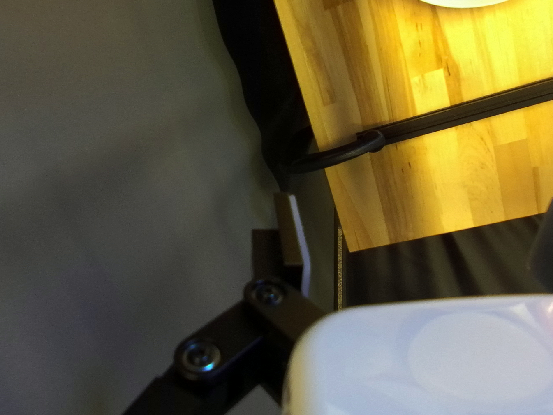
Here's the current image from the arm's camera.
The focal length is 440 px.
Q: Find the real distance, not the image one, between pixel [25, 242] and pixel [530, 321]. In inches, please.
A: Around 11 inches
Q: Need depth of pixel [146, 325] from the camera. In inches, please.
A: Around 13 inches
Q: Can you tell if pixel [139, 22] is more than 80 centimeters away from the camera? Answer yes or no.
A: No
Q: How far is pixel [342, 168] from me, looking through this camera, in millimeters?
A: Around 558 millimeters
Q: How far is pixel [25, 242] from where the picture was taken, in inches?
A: Around 10 inches
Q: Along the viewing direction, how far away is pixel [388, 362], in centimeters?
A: Around 7 centimeters
